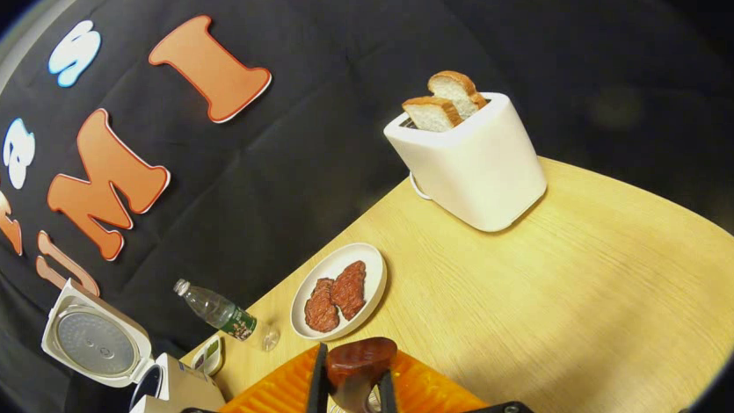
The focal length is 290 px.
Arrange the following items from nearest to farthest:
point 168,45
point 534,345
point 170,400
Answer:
point 534,345
point 170,400
point 168,45

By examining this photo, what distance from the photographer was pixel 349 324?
13.40 inches

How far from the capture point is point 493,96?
26.8cm

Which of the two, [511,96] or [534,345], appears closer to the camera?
[534,345]

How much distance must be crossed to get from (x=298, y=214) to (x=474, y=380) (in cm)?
54.0

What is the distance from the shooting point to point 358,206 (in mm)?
677

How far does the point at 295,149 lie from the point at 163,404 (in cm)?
59.5

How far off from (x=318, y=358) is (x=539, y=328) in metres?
0.199

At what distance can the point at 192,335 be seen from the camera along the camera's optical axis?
0.683 metres

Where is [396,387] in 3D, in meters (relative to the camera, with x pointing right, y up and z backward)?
(0.014, -0.085, -0.094)

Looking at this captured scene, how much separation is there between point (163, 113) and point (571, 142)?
3.153 feet

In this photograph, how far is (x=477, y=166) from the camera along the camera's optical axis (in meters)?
0.270

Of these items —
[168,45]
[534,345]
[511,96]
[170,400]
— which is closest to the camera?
[534,345]

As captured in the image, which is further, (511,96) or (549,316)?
(511,96)

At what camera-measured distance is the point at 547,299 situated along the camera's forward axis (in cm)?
21.3

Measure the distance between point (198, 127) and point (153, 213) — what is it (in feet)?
0.844

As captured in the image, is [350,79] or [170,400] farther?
[350,79]

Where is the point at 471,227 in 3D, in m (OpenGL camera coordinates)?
(0.146, -0.031, -0.371)

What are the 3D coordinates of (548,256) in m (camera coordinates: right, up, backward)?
(0.193, -0.055, -0.247)

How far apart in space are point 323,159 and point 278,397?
1.877ft

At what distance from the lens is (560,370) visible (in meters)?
0.147

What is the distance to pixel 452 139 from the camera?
10.20 inches

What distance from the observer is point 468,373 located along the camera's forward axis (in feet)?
0.667
